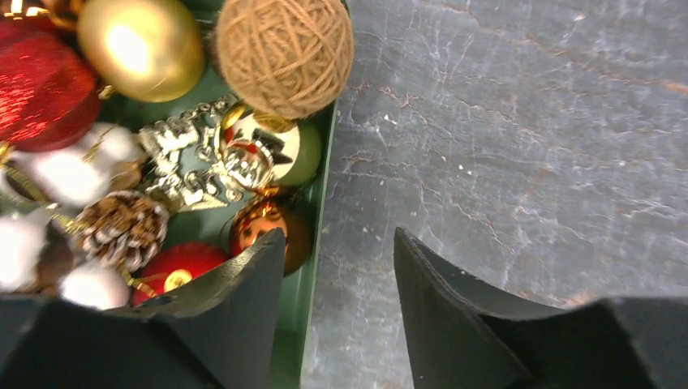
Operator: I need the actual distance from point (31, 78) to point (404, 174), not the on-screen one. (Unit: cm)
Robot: I'd say 19.4 cm.
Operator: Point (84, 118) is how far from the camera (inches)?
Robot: It's about 6.4 in away.
